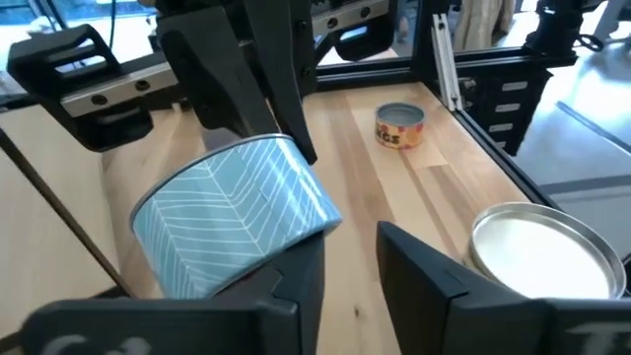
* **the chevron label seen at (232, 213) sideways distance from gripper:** left: 3 centimeters
